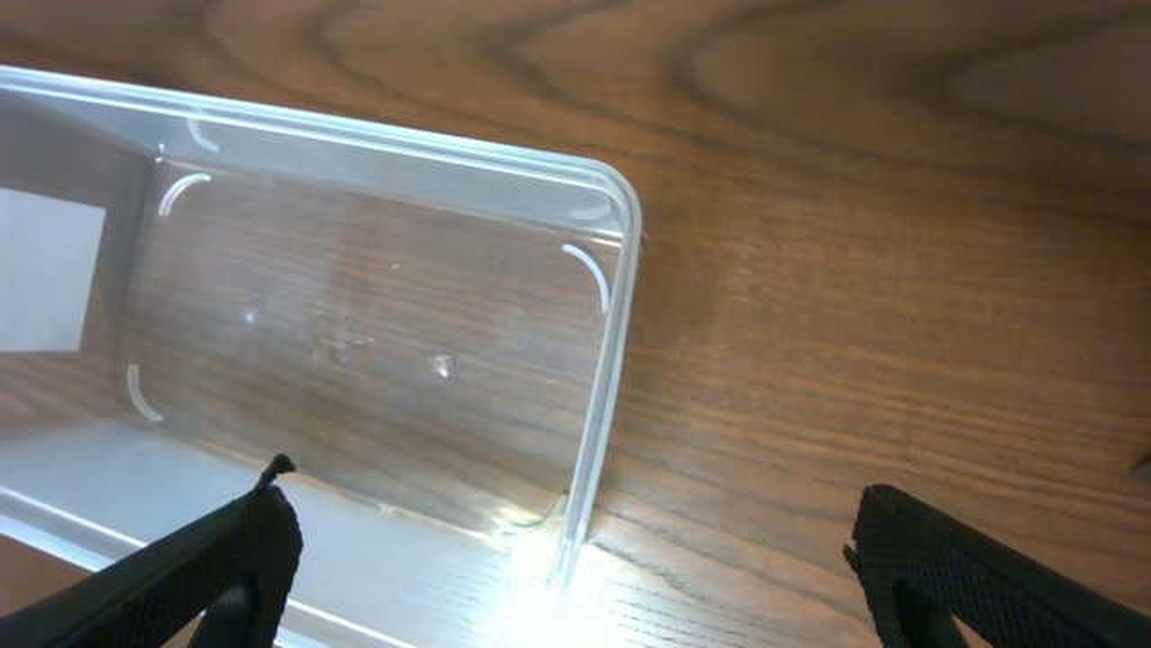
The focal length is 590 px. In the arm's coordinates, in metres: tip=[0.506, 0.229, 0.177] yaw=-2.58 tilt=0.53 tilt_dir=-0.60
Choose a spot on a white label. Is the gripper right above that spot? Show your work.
White label: pixel (49, 227)
Spot straight below the gripper: (660, 418)
Offset right in the picture: about -0.305 m
Offset up in the picture: about 0.092 m
Picture right, in the arm's axes = (cos(yaw), sin(yaw)) = (cos(-2.58), sin(-2.58)) = (-0.846, -0.533)
Picture up, in the arm's axes = (-sin(yaw), cos(yaw)) = (0.533, -0.846)
Move = offset right * picture right + offset up * picture up = -0.305 * (-0.846, -0.533) + 0.092 * (0.533, -0.846) = (0.307, 0.085) m
Goal = tip + move = (0.506, 0.229) + (0.307, 0.085) = (0.813, 0.314) m
Length of the move = sqrt(0.307^2 + 0.085^2) = 0.319 m
Lined up (within 0.02 m)? 0.319 >= 0.02, so no
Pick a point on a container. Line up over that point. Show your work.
Container: pixel (313, 287)
Spot straight below the gripper: (660, 418)
Offset right in the picture: about -0.187 m
Offset up in the picture: about 0.066 m
Picture right, in the arm's axes = (cos(yaw), sin(yaw)) = (cos(-2.58), sin(-2.58)) = (-0.846, -0.533)
Picture up, in the arm's axes = (-sin(yaw), cos(yaw)) = (0.533, -0.846)
Move = offset right * picture right + offset up * picture up = -0.187 * (-0.846, -0.533) + 0.066 * (0.533, -0.846) = (0.193, 0.044) m
Goal = tip + move = (0.506, 0.229) + (0.193, 0.044) = (0.699, 0.273) m
Length of the move = sqrt(0.193^2 + 0.044^2) = 0.198 m
Lined up before the move (within 0.02 m)? 0.198 >= 0.02, so no
